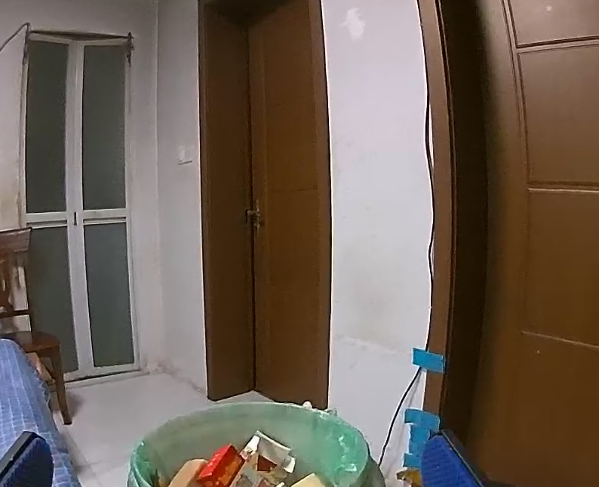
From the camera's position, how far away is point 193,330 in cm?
256.9

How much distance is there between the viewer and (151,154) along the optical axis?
284.4 centimetres

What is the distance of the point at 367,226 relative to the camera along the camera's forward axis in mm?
1575

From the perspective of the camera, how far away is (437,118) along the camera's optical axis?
131.8 centimetres

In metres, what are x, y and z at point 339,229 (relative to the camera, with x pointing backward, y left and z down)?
(-1.676, -0.146, -0.053)

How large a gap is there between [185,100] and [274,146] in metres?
0.645

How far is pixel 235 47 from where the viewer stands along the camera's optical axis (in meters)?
2.475

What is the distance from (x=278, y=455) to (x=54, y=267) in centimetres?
249.2

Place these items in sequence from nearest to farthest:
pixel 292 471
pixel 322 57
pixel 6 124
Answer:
pixel 292 471 < pixel 322 57 < pixel 6 124

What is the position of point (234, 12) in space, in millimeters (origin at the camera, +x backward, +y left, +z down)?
(-2438, 332, -1353)

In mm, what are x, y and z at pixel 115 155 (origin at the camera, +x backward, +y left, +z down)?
(-2744, 1151, -581)

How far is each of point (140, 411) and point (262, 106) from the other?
70.13 inches

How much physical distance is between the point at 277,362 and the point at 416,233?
130.0cm

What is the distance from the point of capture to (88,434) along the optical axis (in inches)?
77.40

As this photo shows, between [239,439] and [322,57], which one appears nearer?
[239,439]

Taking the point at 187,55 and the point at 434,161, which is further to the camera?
the point at 187,55

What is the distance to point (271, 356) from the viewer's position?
2.466m

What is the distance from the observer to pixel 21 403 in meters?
0.473

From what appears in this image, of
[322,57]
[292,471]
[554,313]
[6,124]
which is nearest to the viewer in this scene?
[292,471]

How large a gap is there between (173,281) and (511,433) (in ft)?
6.871

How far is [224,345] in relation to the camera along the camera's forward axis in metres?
2.488

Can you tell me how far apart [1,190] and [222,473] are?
247.3cm

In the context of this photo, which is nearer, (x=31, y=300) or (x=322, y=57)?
(x=322, y=57)
